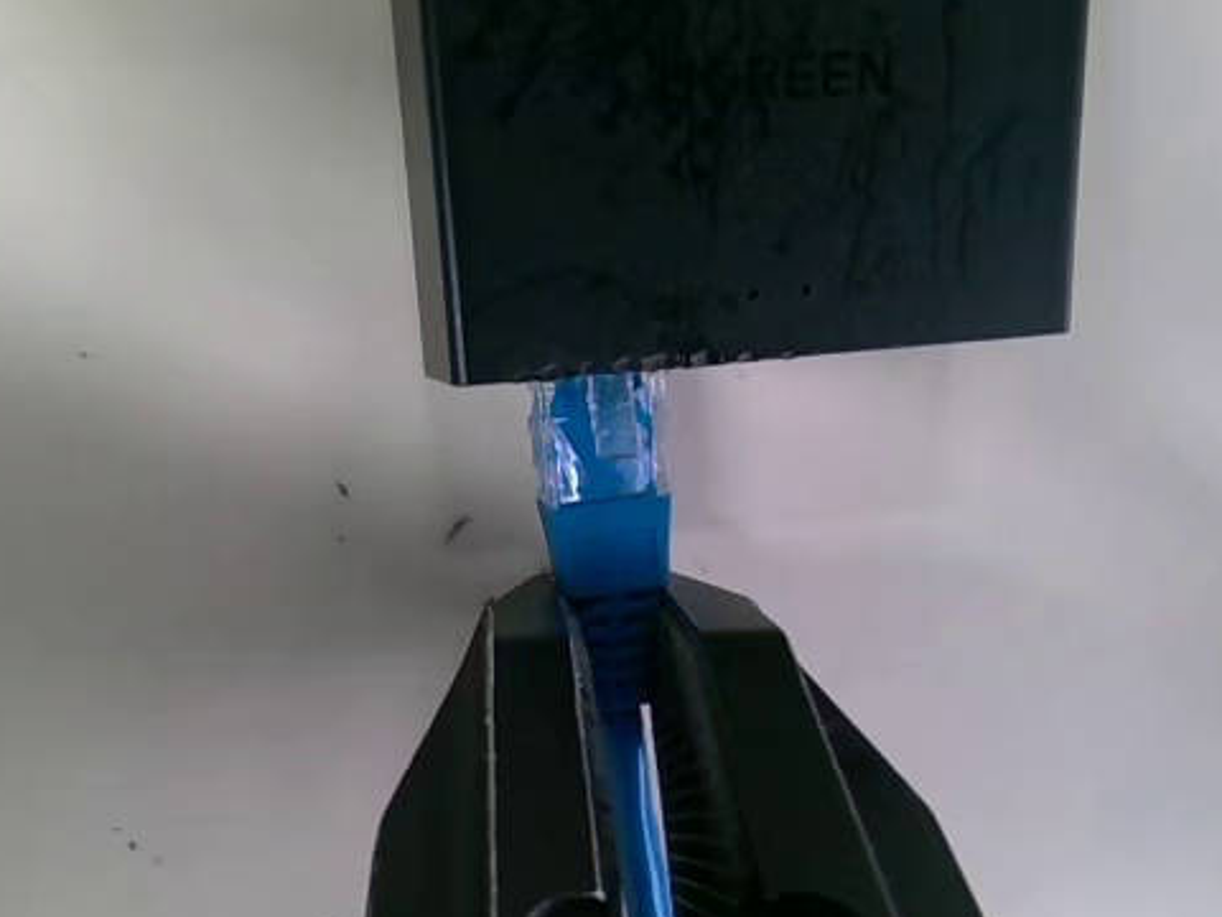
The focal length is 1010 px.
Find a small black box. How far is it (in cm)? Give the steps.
Location: (688, 159)
Edge pixels: (411, 169), (1075, 169)
Size in the image = 1075 - 411 = 664 px
True size ≈ 4.5 cm
Distance from the camera = focal length × true size / size in the image = 1010 × 4.5 / 664 = 6.8 cm
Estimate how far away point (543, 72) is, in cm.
6.3
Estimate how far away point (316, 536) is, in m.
0.099
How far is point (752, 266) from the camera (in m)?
0.068
